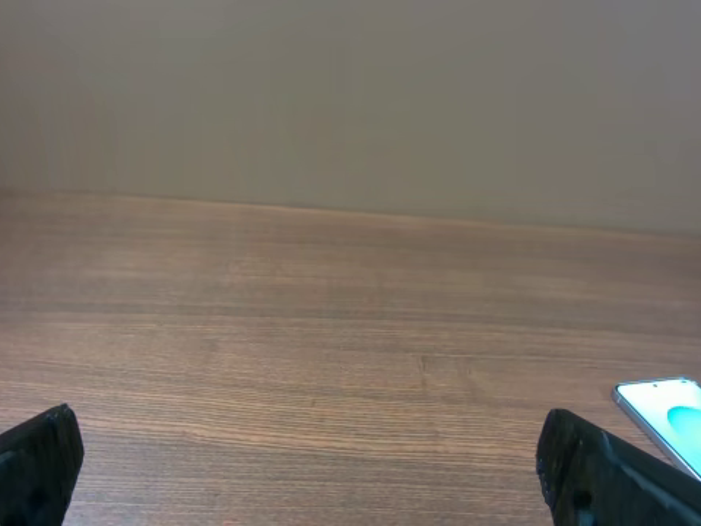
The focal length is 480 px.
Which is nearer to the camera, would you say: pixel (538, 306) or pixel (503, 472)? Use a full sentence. In the depth comparison of pixel (538, 306) and pixel (503, 472), the closer one is pixel (503, 472).
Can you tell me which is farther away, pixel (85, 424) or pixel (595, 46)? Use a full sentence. Between pixel (85, 424) and pixel (595, 46), the one lying at greater depth is pixel (595, 46).
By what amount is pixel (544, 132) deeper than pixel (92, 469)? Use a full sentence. Compared with pixel (92, 469), pixel (544, 132) is farther from the lens by 31.6 cm.
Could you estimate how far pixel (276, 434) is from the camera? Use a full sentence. The camera is separated from pixel (276, 434) by 30.2 cm.
